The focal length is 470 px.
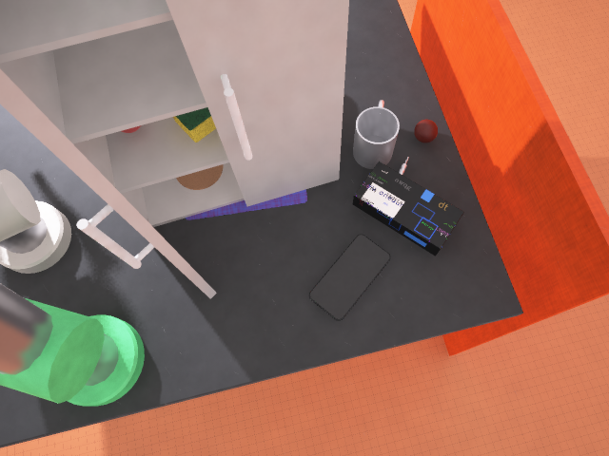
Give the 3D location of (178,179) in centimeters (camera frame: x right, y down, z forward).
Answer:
(-22.7, -8.9, 85.4)

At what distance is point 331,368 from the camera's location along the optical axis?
1513mm

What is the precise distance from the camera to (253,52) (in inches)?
19.78

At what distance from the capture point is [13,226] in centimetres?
70.2

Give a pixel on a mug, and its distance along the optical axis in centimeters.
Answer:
(375, 131), 86.9 centimeters

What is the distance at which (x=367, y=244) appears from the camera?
799 millimetres

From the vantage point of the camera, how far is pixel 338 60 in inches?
21.79

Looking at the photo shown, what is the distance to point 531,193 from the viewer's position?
2.605ft

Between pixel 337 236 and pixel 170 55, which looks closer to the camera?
pixel 170 55

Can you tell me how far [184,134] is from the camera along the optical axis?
72.7cm

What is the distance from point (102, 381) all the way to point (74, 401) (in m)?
0.047

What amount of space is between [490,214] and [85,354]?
0.787m

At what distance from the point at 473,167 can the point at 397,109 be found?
9.13 inches

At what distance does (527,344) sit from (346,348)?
1.029 meters

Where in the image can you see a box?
(407, 208)

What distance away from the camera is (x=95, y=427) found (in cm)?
148.2

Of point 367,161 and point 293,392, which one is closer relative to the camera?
point 367,161

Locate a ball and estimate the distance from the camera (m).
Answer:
(425,131), 0.839 m

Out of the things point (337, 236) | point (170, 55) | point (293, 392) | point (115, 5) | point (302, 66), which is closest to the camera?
point (115, 5)

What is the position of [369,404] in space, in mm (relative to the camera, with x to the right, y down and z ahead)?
(207, 556, 1468)
